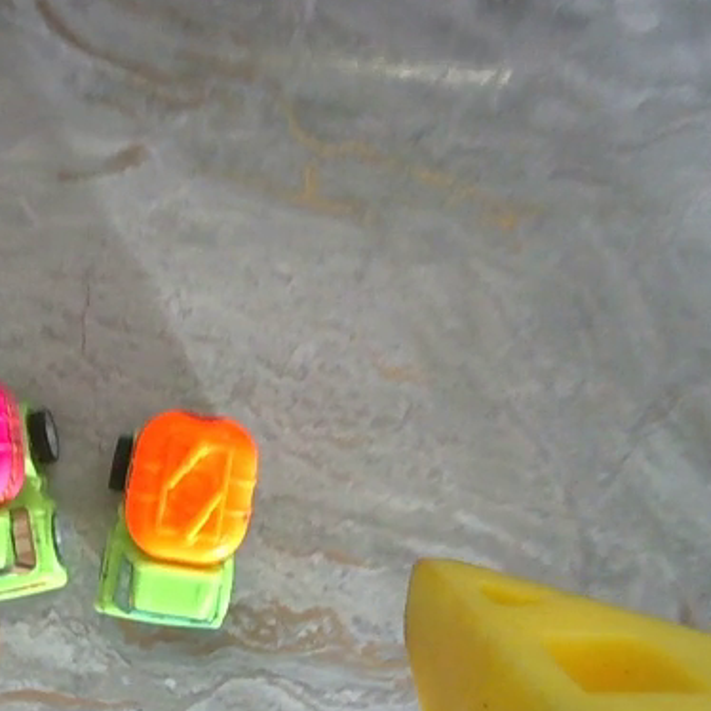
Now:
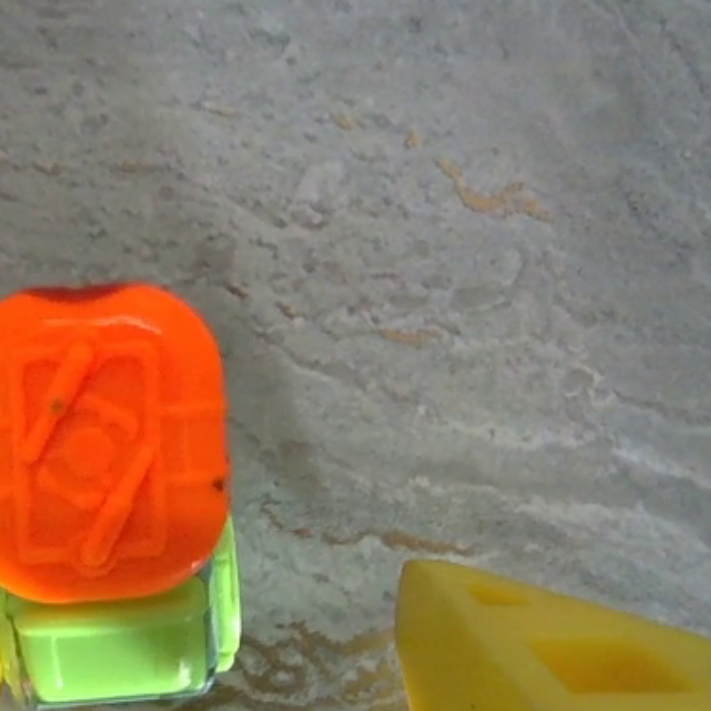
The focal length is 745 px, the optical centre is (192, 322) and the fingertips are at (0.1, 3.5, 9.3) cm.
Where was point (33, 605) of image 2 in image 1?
[148, 556]
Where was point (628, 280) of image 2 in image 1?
[465, 421]
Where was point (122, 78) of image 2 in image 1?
[202, 290]
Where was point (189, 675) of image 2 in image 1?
[209, 612]
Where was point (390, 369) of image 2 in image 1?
[334, 459]
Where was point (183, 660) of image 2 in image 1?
[208, 603]
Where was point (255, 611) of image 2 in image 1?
[251, 591]
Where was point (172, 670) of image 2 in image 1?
[202, 607]
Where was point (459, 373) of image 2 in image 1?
[372, 464]
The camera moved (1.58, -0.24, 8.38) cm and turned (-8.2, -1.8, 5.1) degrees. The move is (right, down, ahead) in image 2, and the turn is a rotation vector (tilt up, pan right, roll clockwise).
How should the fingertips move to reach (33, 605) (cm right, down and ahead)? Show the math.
Same point in image 1: (148, 556)
Lens distortion: small
Corrected for the turn = (148, 556) rotated by (8.2, 1.8, -5.1) degrees = (188, 445)
Parallax in y = 445 − 605 = -160 px
Pixels from centre = 445 − 322 = 123 px
Depth = (focal length × move down − pixels from centre × move ahead) / parallax = (745 × (-0.24) − 123 × 8.38) / (-160) = (-178.8 − 1030.74) / (-160) = -1209.54 / (-160) = 7.6 cm
Right of the camera = (x − centre x) × depth / focal length = (33 − 192) × 7.6 / 745 = -1.6 cm
Down from the camera = (y − centre y) × depth / focal length = (605 − 322) × 7.6 / 745 = 2.9 cm
Offset = (right, down, depth) − fingertips = (-1.6, 2.9, 7.6) − (0.1, 3.5, 9.3) = (-1.7, -0.6, -1.7) cm
Between the fingers? maybe
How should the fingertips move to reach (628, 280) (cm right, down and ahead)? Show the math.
Same point in image 1: (465, 421)
Lens distortion: small
Corrected for the turn = (465, 421) rotated by (8.2, 1.8, -5.1) degrees = (493, 289)
Parallax in x = 493 − 628 = -135 px
Pixels from centre = 493 − 192 = 301 px
Depth = (focal length × move right − pixels from centre × move ahead) / parallax = (745 × 1.58 − 301 × 8.38) / (-135) = (1177.1 − 2522.38) / (-135) = -1345.28 / (-135) = 10.0 cm
Right of the camera = (x − centre x) × depth / focal length = (628 − 192) × 10.0 / 745 = 5.9 cm
Down from the camera = (y − centre y) × depth / focal length = (280 − 322) × 10.0 / 745 = -0.6 cm
Offset = (right, down, depth) − fingertips = (5.9, -0.6, 10.0) − (0.1, 3.5, 9.3) = (5.8, -4.1, 0.7) cm
Between the fingers? no
